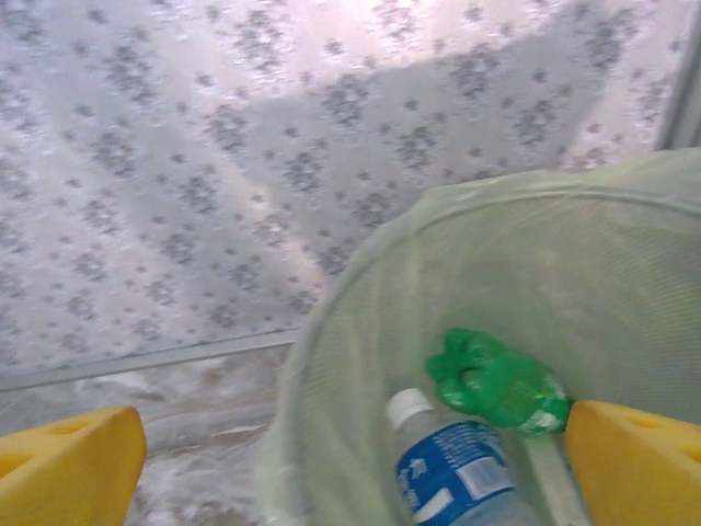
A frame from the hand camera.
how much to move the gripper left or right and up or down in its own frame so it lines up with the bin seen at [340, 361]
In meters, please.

Left: 0.007 m / down: 0.073 m

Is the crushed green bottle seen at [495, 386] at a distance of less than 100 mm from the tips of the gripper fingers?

No

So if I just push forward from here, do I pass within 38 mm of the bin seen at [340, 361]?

No

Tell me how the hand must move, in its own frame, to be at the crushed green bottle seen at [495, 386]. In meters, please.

Right: 0.102 m / down: 0.138 m / forward: 0.169 m

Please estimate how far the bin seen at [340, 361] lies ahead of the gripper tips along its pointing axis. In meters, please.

About 0.115 m

